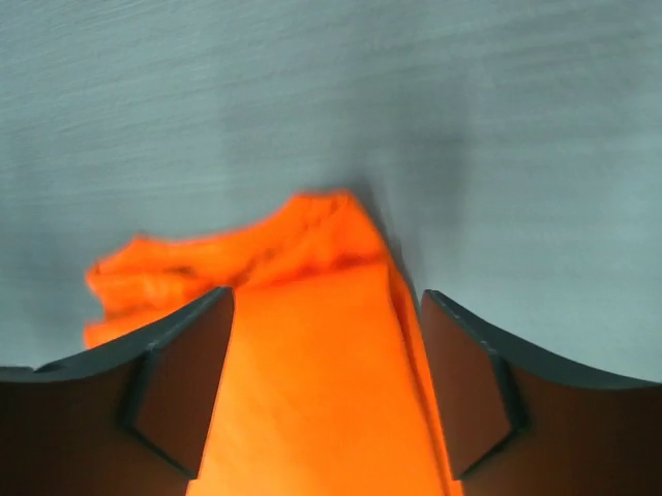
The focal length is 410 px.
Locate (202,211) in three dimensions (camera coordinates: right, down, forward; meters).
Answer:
(-0.085, -0.024, 0.264)

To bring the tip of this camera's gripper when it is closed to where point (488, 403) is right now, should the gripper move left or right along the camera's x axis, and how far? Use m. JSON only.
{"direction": "right", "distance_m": 0.036}

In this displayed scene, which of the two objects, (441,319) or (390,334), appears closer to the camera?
(441,319)

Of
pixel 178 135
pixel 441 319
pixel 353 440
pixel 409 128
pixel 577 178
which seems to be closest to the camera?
pixel 441 319

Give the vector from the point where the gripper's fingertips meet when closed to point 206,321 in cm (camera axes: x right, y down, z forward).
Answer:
(-3.4, 0.4, -3.1)

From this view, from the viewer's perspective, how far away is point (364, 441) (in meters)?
0.228

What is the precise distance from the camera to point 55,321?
1.135 ft

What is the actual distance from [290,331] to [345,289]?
0.043m

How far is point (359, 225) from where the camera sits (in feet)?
0.706

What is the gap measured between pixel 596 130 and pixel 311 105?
0.138 metres

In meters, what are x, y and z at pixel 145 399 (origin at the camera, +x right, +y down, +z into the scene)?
(-0.038, 0.031, 0.081)

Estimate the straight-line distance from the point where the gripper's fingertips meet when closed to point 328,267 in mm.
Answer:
75

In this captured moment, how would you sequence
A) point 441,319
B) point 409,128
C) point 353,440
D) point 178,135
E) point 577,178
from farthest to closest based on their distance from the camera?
point 178,135, point 353,440, point 409,128, point 577,178, point 441,319

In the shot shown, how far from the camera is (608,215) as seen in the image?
0.602 ft

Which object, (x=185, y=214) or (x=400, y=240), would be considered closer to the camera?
(x=400, y=240)

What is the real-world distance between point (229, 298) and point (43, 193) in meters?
0.263

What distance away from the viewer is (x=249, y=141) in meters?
0.241

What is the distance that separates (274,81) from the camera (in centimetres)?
22.7

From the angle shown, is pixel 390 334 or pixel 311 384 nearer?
pixel 390 334

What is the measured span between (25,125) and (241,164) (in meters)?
0.194

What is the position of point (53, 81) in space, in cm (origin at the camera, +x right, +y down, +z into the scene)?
(-19.9, -11.9, 28.5)

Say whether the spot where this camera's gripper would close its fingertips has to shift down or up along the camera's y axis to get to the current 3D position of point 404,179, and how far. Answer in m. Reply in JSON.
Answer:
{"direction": "up", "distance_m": 0.054}

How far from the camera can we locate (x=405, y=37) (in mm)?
197

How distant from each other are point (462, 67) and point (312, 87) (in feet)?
0.256

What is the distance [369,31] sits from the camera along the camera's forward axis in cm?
20.3

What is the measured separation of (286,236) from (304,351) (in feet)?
0.221

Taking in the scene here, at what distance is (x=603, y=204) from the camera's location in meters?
0.183
